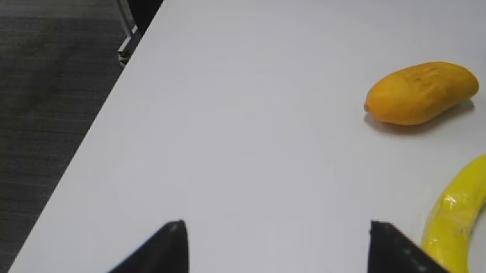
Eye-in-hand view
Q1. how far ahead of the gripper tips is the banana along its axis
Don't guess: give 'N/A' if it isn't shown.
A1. Around 18.6 cm to go.

